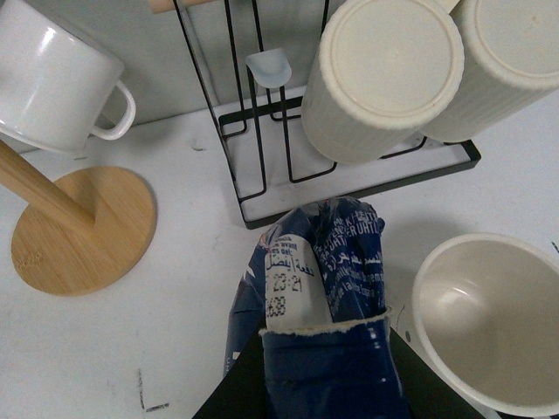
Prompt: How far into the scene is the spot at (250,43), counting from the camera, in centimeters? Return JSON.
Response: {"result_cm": 27.6}

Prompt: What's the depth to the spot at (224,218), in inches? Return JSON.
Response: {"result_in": 12.5}

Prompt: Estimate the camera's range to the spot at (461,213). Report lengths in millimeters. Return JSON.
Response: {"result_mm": 304}

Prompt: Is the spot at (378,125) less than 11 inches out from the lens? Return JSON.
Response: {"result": true}

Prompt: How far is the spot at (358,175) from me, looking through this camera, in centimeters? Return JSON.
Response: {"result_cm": 32.4}

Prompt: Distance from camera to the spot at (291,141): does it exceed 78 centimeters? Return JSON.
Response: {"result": false}

